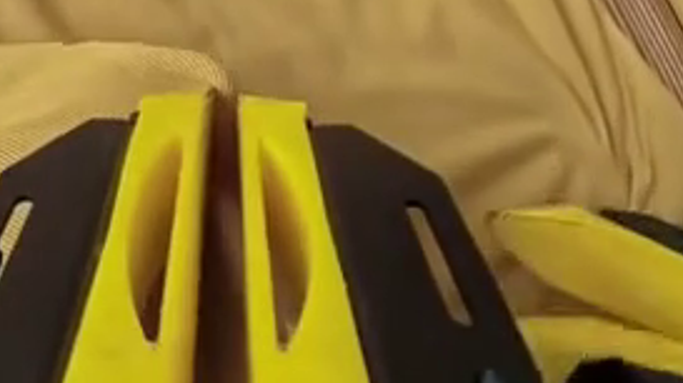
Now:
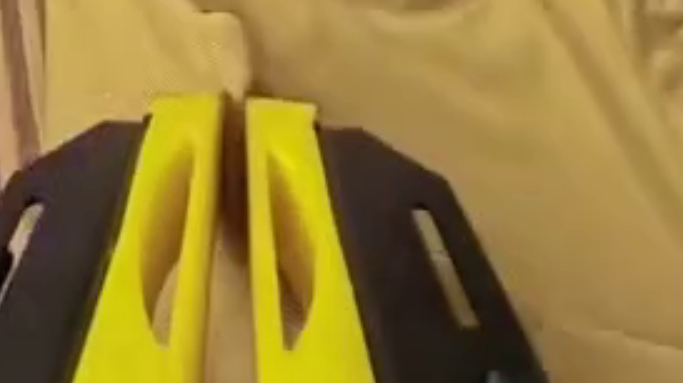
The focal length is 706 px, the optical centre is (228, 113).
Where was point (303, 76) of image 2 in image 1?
out of view
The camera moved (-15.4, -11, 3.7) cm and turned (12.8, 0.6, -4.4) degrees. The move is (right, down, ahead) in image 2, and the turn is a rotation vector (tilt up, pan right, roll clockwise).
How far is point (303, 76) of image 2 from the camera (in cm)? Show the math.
Same point in image 1: out of view, so can't triangulate
Estimated depth ≈ 30.8 cm
